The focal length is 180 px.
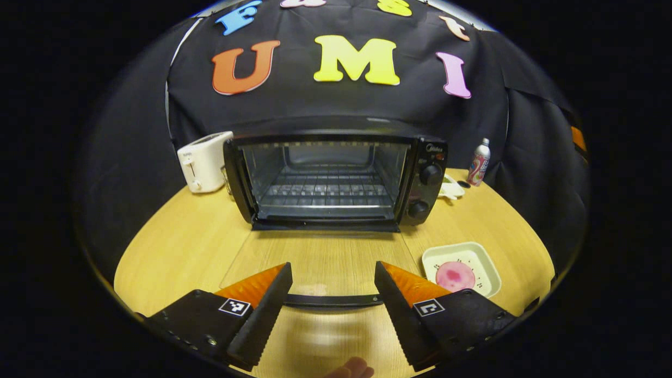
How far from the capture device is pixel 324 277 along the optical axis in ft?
0.737

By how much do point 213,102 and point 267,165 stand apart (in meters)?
0.564

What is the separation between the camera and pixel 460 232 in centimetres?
29.2

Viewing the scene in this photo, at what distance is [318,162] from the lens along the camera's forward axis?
47.5 cm

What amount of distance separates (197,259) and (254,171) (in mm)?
225

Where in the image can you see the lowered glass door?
(318, 261)

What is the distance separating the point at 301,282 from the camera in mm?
215

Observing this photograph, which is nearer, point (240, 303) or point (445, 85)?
point (240, 303)

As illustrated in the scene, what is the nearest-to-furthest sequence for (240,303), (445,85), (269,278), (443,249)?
(240,303)
(269,278)
(443,249)
(445,85)

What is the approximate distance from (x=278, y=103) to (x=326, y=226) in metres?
0.575

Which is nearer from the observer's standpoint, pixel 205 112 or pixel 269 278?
pixel 269 278

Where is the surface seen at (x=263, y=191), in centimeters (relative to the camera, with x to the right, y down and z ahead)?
(-14.1, 0.5, 32.0)

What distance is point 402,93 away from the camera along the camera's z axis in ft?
1.823

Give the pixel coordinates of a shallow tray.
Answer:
(487, 268)

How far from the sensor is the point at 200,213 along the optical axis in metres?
0.339

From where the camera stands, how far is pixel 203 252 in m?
0.240

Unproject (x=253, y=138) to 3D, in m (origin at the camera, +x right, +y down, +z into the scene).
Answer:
(-0.116, -0.081, 0.217)

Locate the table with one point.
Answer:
(182, 251)

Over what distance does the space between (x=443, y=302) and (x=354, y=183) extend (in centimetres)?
34.1

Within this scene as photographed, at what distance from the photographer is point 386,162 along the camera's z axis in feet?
1.128
